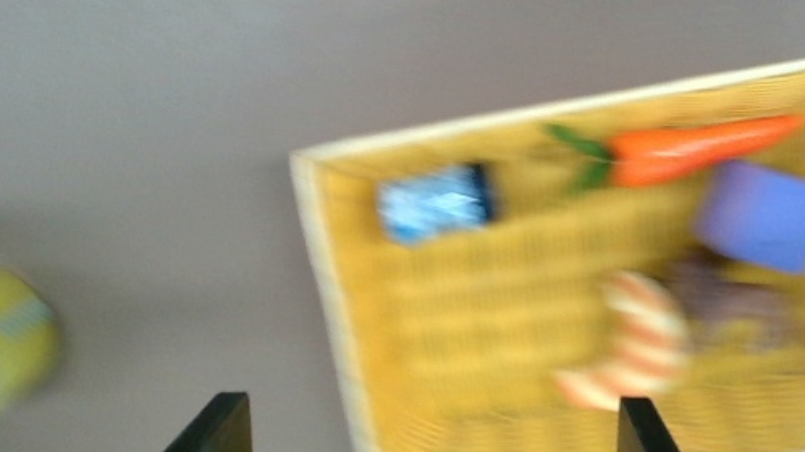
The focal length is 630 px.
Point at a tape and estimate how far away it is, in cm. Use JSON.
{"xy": [2, 341], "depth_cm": 45.9}
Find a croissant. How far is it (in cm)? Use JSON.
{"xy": [640, 341], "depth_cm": 47.3}
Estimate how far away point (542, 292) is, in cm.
49.8
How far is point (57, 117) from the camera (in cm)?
47.3
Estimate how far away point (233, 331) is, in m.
0.51
